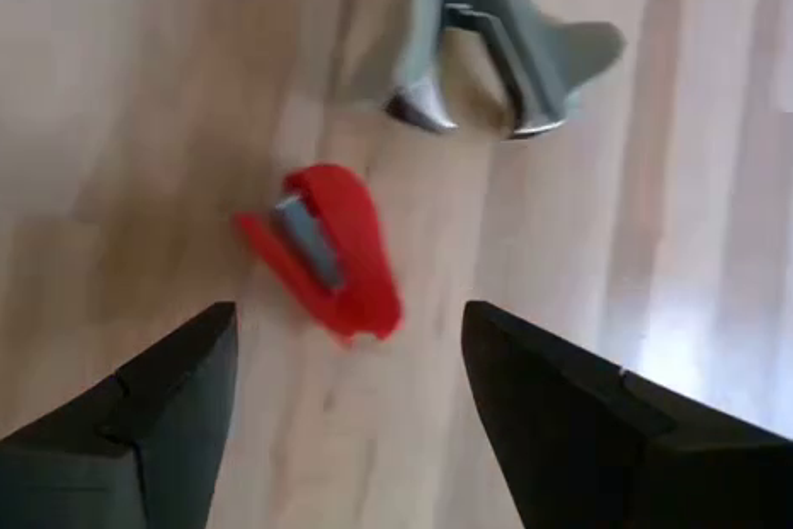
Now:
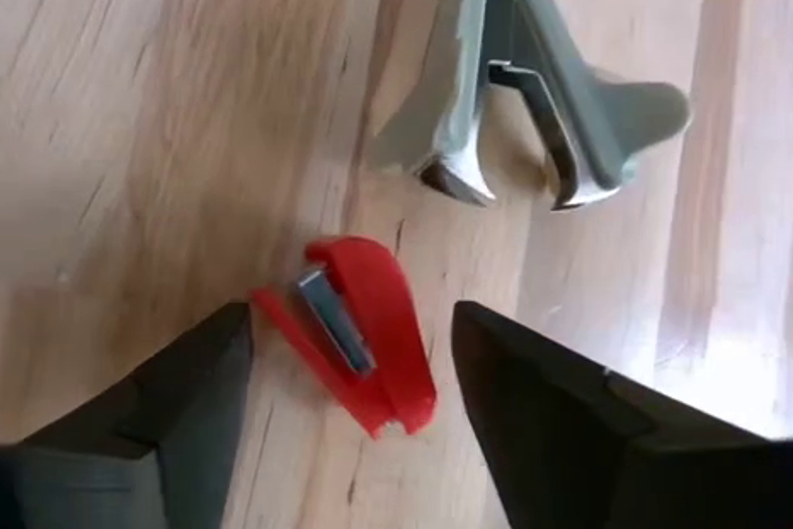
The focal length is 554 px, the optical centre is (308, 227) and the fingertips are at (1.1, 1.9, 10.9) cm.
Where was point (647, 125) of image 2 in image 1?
[585, 62]
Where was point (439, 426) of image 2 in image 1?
[408, 333]
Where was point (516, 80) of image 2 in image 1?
[474, 23]
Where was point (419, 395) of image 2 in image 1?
[388, 307]
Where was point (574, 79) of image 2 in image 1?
[524, 21]
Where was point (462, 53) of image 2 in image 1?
[423, 0]
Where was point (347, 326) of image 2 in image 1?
[321, 246]
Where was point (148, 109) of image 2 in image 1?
[137, 53]
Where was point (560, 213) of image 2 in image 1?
[515, 142]
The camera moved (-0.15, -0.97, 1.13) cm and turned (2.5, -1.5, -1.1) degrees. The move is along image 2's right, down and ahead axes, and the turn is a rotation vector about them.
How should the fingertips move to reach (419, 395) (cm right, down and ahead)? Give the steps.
Same point in image 1: (388, 307)
Lens distortion: small
With the camera's turn undone = (388, 307) rotated by (-2.5, 1.5, 1.1) degrees = (402, 334)
Disparity in y = 334 - 395 = -61 px
Pixels from centre = 334 - 227 = 107 px
Depth = (focal length · move down - pixels from centre · move ahead) / disparity = (554 · (-0.97) - 107 · 1.13) / (-61) = (-537.38 - 120.91) / (-61) = -658.29 / (-61) = 10.8 cm
Right of the camera = (x - centre x) · depth / focal length = (419 - 308) · 10.8 / 554 = 2.2 cm
Down from the camera = (y - centre y) · depth / focal length = (395 - 227) · 10.8 / 554 = 3.3 cm
Offset = (right, down, depth) - fingertips = (2.2, 3.3, 10.8) - (1.1, 1.9, 10.9) = (1.1, 1.4, -0.1) cm
Is that point where the fingertips would close? maybe
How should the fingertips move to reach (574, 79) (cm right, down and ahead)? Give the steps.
Same point in image 1: (524, 21)
Lens distortion: small
With the camera's turn undone = (524, 21) rotated by (-2.5, 1.5, 1.1) degrees = (541, 50)
Disparity in x = 541 - 574 = -33 px
Pixels from centre = 541 - 308 = 233 px
Depth = (focal length · move right - pixels from centre · move ahead) / disparity = (554 · (-0.15) - 233 · 1.13) / (-33) = (-83.1 - 263.29) / (-33) = -346.39 / (-33) = 10.5 cm
Right of the camera = (x - centre x) · depth / focal length = (574 - 308) · 10.5 / 554 = 5.0 cm
Down from the camera = (y - centre y) · depth / focal length = (79 - 227) · 10.5 / 554 = -2.8 cm
Offset = (right, down, depth) - fingertips = (5.0, -2.8, 10.5) - (1.1, 1.9, 10.9) = (3.9, -4.7, -0.4) cm
Is that point where the fingertips would close? no
